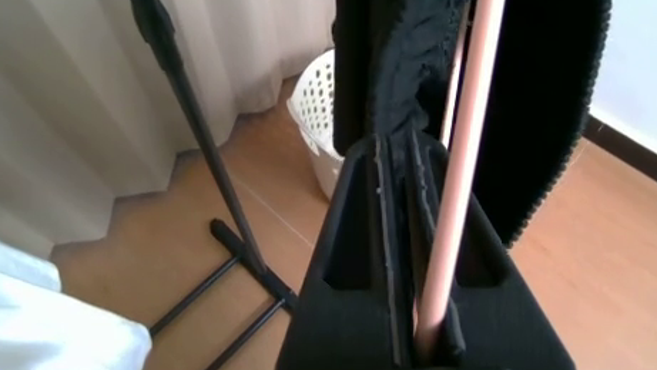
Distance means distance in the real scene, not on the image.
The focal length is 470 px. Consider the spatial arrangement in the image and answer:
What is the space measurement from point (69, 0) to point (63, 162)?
398 mm

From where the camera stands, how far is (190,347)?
111.0 cm

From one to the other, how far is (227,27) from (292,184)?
47.0cm

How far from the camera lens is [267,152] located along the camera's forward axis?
55.89 inches

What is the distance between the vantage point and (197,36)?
1060mm

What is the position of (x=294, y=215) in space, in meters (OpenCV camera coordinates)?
(-0.091, 0.084, 1.298)

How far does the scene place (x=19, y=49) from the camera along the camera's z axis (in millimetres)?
830

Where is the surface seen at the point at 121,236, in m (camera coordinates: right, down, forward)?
(-0.543, 0.137, 1.266)

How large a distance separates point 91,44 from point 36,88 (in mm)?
136

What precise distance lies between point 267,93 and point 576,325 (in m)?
1.038

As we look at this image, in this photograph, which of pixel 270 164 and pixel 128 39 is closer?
pixel 128 39

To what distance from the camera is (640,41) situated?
1.079 m

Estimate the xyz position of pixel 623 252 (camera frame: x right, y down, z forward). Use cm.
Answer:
(77.9, 17.9, 116.4)

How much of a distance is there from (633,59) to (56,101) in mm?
1346

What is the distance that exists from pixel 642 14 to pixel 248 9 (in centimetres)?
94.1

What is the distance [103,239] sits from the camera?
4.154ft

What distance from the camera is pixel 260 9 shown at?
1.109 m

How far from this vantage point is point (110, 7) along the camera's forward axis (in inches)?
35.38

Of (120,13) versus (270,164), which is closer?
(120,13)

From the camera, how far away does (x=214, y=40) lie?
3.624 feet
